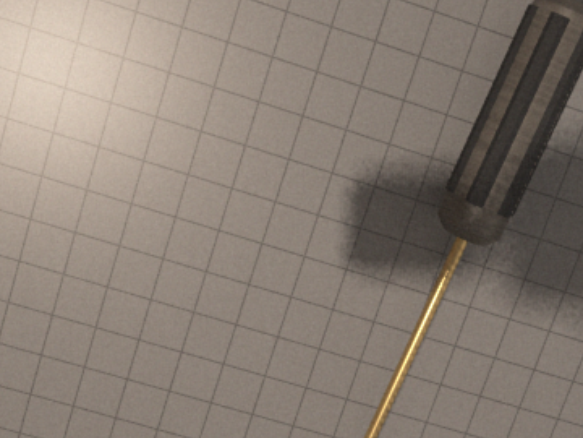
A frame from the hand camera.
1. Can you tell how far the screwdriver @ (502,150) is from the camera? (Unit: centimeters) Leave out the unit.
24.6
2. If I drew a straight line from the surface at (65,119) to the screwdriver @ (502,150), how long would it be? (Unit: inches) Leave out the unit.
4.5
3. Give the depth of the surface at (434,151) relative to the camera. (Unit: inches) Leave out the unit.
10.5
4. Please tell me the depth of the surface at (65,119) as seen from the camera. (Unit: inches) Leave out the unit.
10.4
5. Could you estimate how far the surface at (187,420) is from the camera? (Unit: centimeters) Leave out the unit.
28.3
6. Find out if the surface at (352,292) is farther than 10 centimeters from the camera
Yes.
